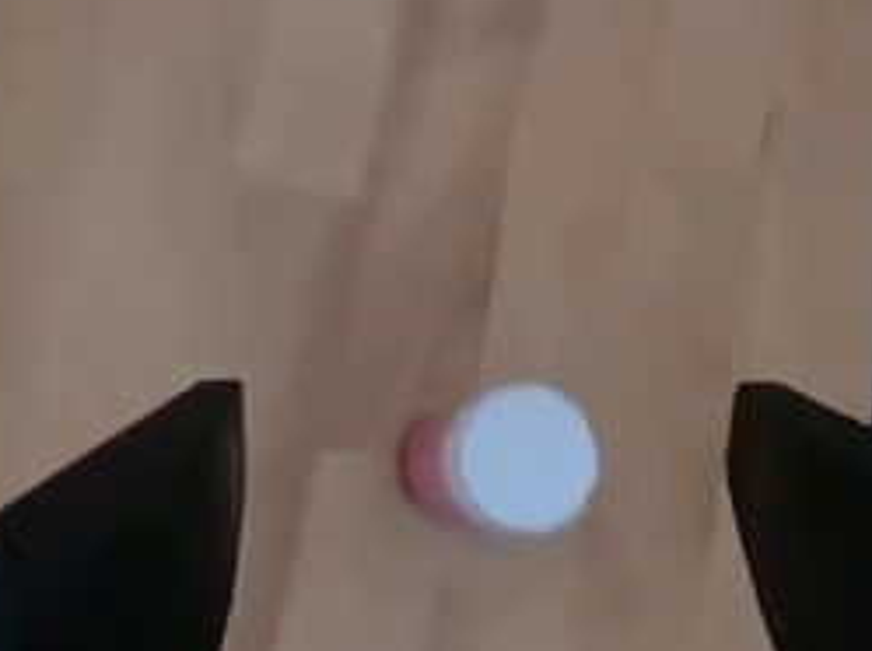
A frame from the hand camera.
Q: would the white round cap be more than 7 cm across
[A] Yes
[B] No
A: B
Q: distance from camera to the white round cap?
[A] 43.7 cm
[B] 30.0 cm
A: B
